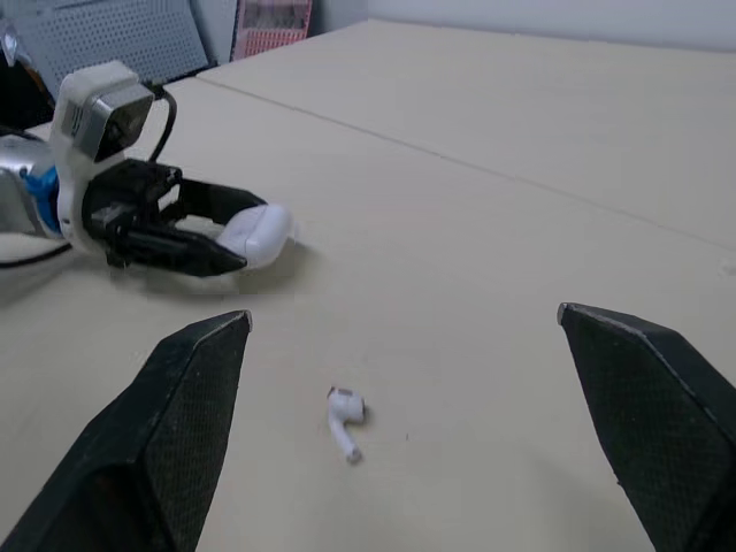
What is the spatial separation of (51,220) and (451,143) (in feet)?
1.074

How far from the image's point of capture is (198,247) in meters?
0.265

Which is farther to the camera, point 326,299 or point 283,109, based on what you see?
point 283,109

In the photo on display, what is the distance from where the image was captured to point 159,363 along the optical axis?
0.236 ft

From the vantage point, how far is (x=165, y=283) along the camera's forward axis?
0.306 metres

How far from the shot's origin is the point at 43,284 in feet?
1.054

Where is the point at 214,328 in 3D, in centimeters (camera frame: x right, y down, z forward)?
(-3.0, 1.0, 8.6)

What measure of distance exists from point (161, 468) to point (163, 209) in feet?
0.922

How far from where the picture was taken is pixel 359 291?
28.0cm

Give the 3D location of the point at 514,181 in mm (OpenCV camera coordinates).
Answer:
(115, -77, 358)

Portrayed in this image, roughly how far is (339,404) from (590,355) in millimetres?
135

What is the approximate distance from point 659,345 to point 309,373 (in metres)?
0.183

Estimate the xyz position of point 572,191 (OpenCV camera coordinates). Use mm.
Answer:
(151, -64, 334)

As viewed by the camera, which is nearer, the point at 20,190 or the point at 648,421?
the point at 648,421

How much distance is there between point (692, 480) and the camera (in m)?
0.062

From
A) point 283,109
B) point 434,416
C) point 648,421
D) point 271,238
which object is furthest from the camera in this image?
point 283,109

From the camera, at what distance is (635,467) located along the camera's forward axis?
2.96 inches

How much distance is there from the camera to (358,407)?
20.4cm

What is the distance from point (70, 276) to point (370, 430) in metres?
0.261

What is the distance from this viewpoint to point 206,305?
0.283m

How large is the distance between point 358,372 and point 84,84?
0.212 m

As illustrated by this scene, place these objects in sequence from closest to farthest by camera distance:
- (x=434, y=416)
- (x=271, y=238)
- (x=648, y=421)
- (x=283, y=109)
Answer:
(x=648, y=421), (x=434, y=416), (x=271, y=238), (x=283, y=109)

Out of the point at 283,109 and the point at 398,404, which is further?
the point at 283,109
